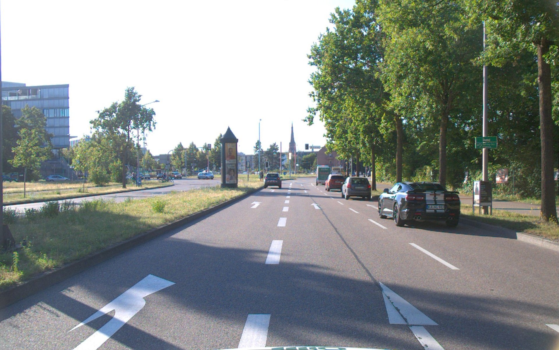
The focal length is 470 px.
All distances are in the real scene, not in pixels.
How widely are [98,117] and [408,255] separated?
46.5 metres

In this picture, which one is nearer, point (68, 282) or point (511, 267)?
point (68, 282)

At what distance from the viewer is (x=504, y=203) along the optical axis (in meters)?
23.2

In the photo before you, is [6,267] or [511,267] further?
[511,267]

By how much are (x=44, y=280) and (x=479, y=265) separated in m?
6.93

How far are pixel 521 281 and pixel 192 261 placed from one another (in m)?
5.35

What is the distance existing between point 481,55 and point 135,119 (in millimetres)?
45280

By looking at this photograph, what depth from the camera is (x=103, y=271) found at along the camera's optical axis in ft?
24.5

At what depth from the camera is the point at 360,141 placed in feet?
134

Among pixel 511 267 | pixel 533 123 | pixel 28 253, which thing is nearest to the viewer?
pixel 28 253

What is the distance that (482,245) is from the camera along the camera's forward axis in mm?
10696

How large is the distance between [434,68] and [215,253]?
15.0 m

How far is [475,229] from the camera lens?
13.9 m

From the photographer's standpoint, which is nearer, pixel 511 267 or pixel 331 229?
pixel 511 267

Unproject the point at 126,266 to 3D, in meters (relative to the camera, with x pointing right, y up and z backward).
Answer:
(-2.64, -1.50, -7.86)

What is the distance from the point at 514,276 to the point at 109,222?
9.28 metres

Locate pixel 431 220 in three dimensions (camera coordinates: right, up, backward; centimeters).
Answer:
(419, -132, -1340)

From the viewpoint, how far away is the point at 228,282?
6884mm

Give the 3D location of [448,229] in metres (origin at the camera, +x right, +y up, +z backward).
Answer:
(4.80, -1.59, -13.74)

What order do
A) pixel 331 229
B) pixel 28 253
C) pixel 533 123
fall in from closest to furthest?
pixel 28 253 < pixel 331 229 < pixel 533 123

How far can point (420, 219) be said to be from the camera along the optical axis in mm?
13322

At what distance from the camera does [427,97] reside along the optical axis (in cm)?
2111

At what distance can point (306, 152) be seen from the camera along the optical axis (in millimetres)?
77295
